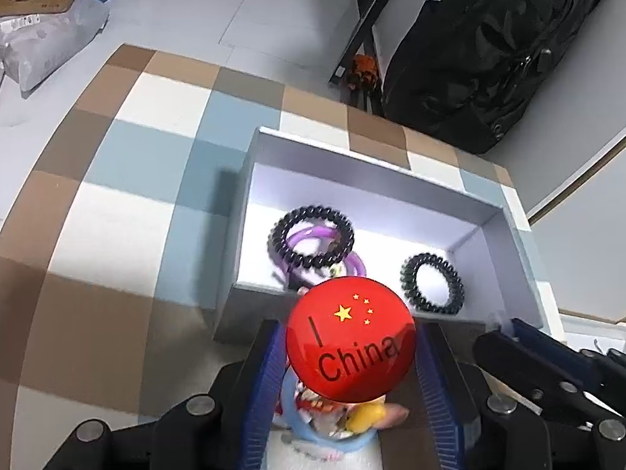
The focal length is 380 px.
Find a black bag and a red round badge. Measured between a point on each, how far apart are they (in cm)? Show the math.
Black bag: at (478, 50), depth ≈ 46.2 cm
Red round badge: at (351, 330), depth ≈ 11.8 cm
Gap in the image plane ≈ 34.3 cm
Depth gap = 46.2 - 11.8 = 34.4 cm
Total distance = √(gap in the image plane² + depth gap²) = √(34.3² + 34.4²) = 48.6 cm
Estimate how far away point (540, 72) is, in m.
0.47
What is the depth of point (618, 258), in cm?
65.0
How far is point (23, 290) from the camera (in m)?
0.14
